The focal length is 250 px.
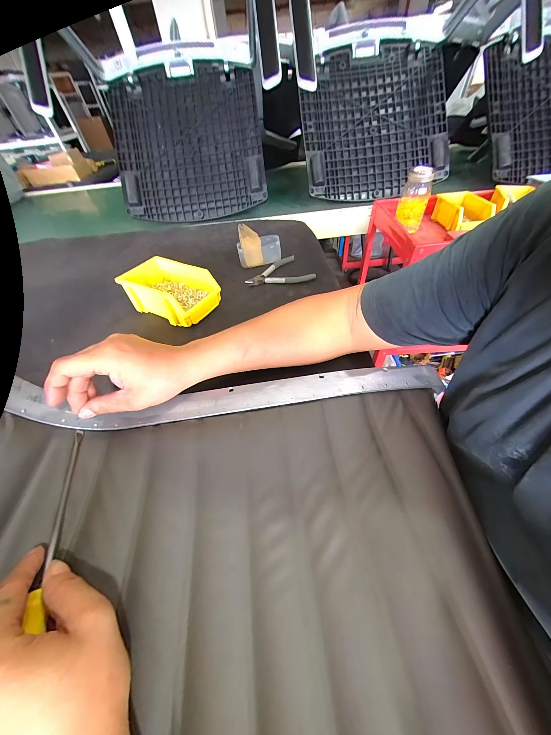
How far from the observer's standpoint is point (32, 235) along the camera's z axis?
118.3cm

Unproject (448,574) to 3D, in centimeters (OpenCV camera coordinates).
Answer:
(12.9, 15.4, 18.4)

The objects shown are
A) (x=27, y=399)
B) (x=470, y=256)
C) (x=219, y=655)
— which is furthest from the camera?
(x=27, y=399)

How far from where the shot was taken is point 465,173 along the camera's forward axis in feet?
3.754

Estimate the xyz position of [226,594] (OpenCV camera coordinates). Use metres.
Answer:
(-0.039, 0.180, 0.195)

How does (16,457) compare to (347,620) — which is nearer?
(347,620)

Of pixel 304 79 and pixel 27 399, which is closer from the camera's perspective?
pixel 27 399

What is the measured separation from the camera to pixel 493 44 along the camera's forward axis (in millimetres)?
883

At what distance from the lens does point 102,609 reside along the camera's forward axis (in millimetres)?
161

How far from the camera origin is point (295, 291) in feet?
1.608

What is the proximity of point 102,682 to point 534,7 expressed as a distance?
1465mm

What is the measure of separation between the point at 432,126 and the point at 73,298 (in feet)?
4.257

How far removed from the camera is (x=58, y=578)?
176 millimetres

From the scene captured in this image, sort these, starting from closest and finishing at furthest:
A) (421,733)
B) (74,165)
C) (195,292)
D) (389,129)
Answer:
1. (421,733)
2. (195,292)
3. (389,129)
4. (74,165)

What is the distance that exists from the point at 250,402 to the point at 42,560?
21.2 centimetres

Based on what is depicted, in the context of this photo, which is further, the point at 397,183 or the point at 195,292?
the point at 397,183

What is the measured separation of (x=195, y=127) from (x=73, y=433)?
109.7 centimetres

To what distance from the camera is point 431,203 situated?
83.2 cm

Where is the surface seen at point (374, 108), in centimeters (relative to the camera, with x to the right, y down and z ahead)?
(37.0, -96.8, 91.9)

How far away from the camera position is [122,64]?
866mm

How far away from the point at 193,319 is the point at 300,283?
234mm

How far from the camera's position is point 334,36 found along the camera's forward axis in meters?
0.959

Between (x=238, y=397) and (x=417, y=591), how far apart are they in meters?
0.232
